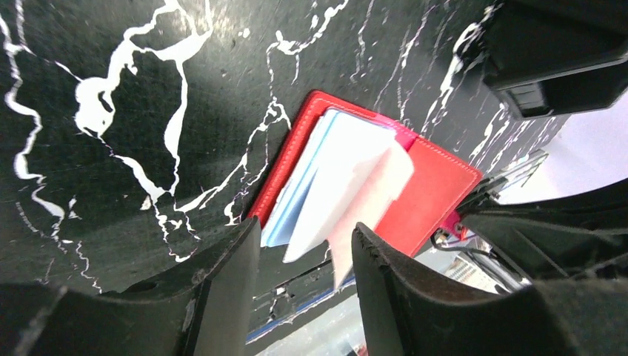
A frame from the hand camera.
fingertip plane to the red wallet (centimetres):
6.7
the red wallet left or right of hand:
right
